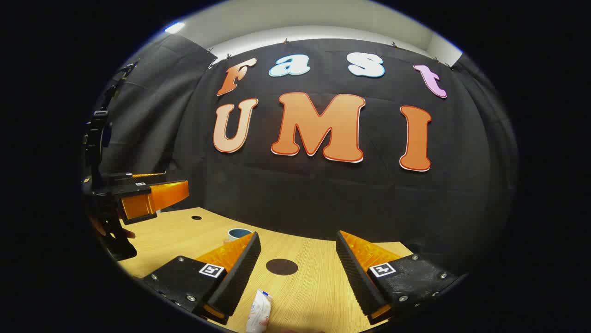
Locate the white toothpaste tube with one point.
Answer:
(259, 313)

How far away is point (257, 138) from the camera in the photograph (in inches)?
23.99

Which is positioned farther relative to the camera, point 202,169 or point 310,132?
point 202,169

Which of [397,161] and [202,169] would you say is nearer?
[397,161]

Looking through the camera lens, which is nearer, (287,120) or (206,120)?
(287,120)

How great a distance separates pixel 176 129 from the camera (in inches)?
26.96

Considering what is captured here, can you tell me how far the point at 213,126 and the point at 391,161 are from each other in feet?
2.911

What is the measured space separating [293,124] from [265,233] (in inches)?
20.32

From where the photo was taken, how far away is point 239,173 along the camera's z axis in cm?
63.9

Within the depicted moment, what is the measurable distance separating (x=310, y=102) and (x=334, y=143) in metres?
0.217

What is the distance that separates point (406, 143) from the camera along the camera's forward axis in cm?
42.3

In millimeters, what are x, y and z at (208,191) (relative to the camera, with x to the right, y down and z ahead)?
(-485, 132, 701)

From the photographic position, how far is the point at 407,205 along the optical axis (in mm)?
434

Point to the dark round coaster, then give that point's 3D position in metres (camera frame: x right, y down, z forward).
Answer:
(281, 266), at (-0.043, 0.311, 0.339)

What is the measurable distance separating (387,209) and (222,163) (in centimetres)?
76.8

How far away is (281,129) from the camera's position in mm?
573

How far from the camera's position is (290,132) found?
56.2 cm

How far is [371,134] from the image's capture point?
1.534ft

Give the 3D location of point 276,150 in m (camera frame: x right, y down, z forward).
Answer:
(-0.080, -0.092, 0.581)
